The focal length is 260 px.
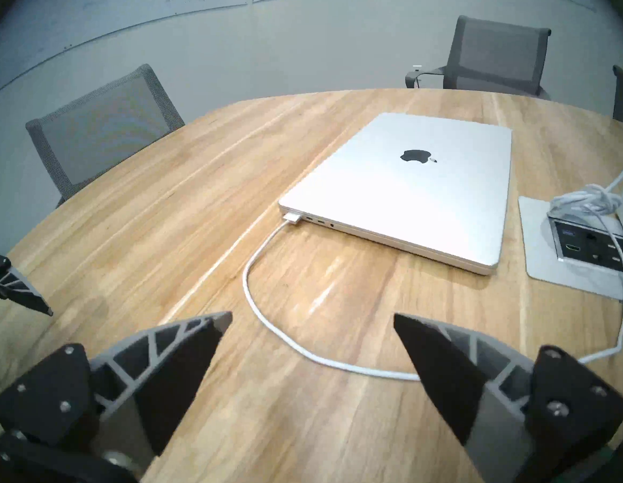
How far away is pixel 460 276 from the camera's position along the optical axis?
0.665ft

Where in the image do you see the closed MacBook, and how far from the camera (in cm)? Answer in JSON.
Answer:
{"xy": [417, 192], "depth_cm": 26.8}

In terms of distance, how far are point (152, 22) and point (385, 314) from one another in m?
2.311

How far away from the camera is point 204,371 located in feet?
0.291

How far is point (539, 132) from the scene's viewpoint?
37.9 cm

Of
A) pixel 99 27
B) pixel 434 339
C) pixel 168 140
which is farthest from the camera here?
pixel 99 27

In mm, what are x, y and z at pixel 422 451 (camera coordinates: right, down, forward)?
(61, 115, 123)

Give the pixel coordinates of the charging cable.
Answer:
(267,320)

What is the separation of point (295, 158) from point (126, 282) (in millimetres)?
290

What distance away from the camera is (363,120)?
1.625 ft

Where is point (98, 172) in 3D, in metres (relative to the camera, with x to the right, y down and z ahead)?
(-0.659, -0.215, 0.717)

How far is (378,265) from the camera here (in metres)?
0.225

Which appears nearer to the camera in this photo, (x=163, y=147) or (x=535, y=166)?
(x=535, y=166)

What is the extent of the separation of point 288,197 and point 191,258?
0.125m

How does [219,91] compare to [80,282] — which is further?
[219,91]

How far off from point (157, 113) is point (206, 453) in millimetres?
998

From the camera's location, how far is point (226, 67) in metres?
2.097

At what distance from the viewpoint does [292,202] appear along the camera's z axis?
28.8 cm

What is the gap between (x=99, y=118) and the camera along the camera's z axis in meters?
0.688
